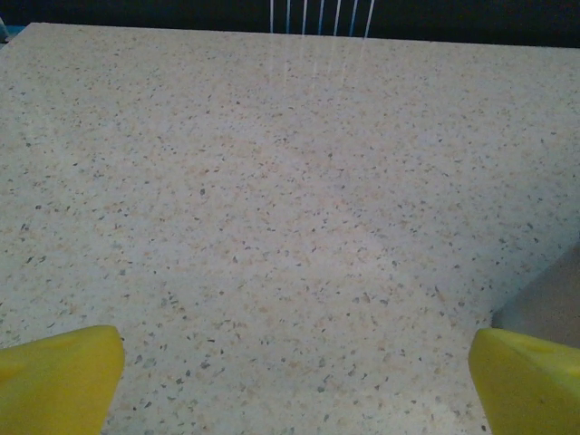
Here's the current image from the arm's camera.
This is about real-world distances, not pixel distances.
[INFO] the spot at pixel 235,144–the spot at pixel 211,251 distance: 4 inches
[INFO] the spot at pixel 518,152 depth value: 11 inches
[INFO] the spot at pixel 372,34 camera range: 16 inches
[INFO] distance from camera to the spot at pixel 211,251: 8 inches
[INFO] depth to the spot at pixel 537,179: 10 inches
